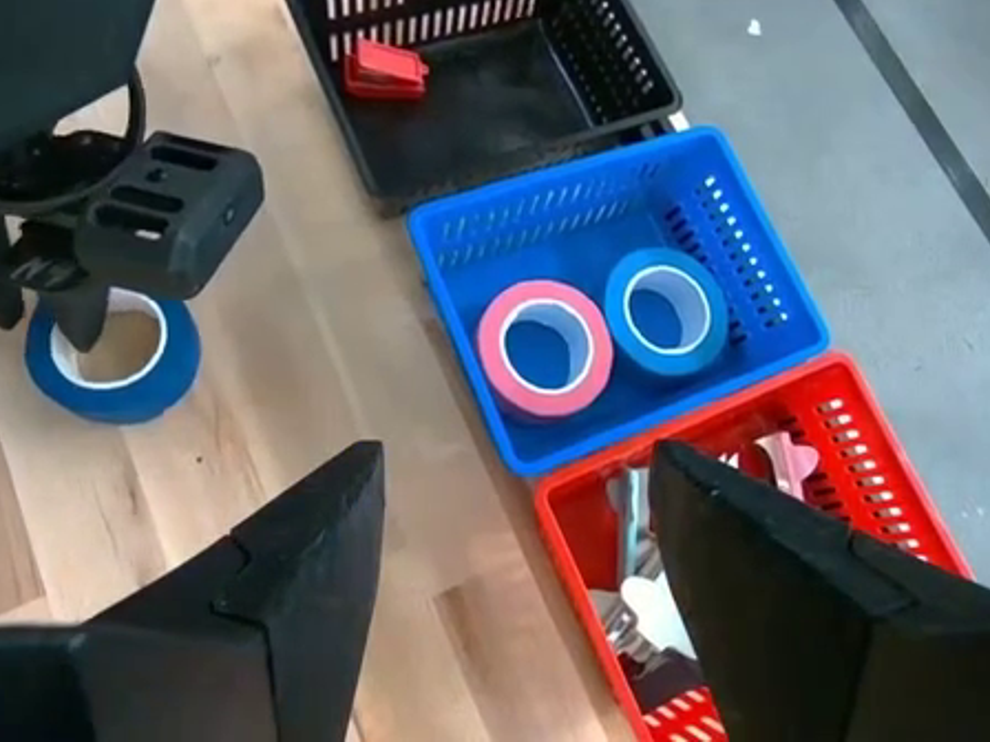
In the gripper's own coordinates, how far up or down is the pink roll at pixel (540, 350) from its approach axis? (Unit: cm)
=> For the arm to point straight at the pink roll at pixel (540, 350), its up/down shift in the gripper's own frame is 6.1 cm down.
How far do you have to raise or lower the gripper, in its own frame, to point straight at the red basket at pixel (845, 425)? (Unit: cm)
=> The TCP, moving up or down in the end effector's frame to center on the red basket at pixel (845, 425), needs to go 8.2 cm down.
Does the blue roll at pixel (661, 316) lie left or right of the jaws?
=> Right, that's it.
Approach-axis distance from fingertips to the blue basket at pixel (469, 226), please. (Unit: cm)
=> Roughly 20.8 cm.
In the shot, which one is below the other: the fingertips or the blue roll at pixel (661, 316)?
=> The fingertips appear below the blue roll at pixel (661, 316) in the shot.
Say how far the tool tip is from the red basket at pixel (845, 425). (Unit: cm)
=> The fingertips are 24.9 cm from the red basket at pixel (845, 425).
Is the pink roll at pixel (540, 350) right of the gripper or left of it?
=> From what I can see, right.
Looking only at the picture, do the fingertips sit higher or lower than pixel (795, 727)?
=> In the picture, the fingertips appear higher than pixel (795, 727).
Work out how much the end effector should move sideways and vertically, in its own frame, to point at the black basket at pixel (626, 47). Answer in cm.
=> To center the black basket at pixel (626, 47) on the tool axis, the gripper moves 6.9 cm to the right and 7.1 cm up.
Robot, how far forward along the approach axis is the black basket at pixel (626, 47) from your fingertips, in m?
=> Estimated 0.275 m.
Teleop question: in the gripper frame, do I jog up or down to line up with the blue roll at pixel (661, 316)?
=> To aim directly at the blue roll at pixel (661, 316), the end effector must shift, in its own frame, down.
